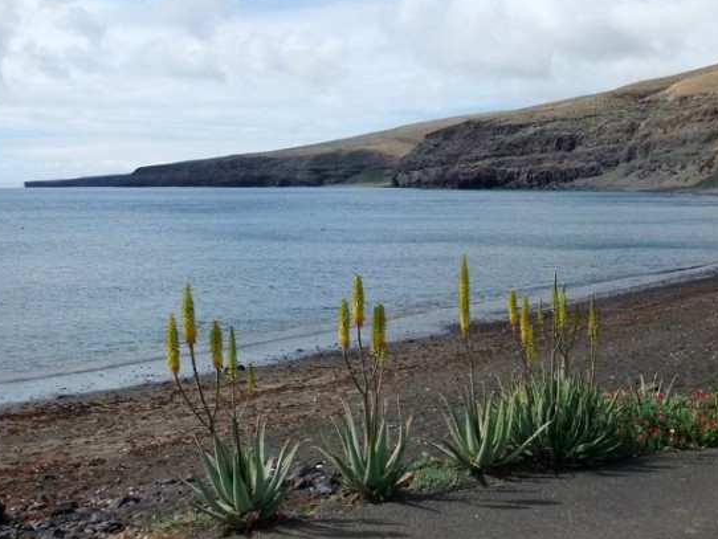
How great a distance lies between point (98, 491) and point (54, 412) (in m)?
6.39

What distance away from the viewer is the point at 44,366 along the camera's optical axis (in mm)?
22432

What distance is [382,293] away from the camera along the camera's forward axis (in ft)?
118

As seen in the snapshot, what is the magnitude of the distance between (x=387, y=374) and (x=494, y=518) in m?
11.5

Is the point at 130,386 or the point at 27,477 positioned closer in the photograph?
the point at 27,477

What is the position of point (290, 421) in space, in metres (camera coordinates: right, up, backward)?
(-0.95, -2.11, -13.79)

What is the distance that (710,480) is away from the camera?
7.96 meters

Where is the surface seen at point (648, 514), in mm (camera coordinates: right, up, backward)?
(2069, -1752, -7120)

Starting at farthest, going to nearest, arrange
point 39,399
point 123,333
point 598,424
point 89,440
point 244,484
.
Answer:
point 123,333 > point 39,399 > point 89,440 > point 598,424 > point 244,484

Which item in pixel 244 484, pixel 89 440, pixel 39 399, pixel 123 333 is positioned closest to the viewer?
pixel 244 484

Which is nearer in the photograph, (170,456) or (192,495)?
(192,495)

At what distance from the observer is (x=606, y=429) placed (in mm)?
8576

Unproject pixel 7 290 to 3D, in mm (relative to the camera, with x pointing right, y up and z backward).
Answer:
(-13672, -825, -38671)

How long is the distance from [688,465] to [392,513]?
2798mm

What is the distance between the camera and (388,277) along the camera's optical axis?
1639 inches

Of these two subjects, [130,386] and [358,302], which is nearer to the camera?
[358,302]

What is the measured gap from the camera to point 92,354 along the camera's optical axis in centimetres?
2404

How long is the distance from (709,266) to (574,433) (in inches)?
1452

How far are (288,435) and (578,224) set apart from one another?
228 ft

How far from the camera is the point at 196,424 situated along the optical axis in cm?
1462

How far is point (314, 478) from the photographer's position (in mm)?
8909

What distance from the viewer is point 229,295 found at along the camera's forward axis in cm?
3603

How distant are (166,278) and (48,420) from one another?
27114 mm
